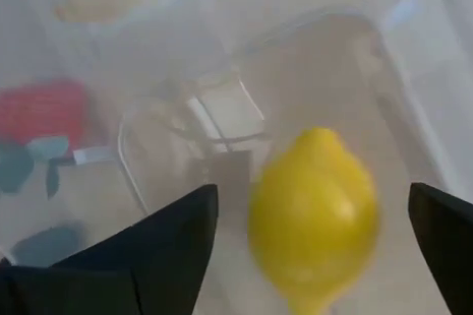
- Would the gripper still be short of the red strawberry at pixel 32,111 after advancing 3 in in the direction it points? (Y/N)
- N
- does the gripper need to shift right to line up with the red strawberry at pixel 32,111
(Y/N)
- N
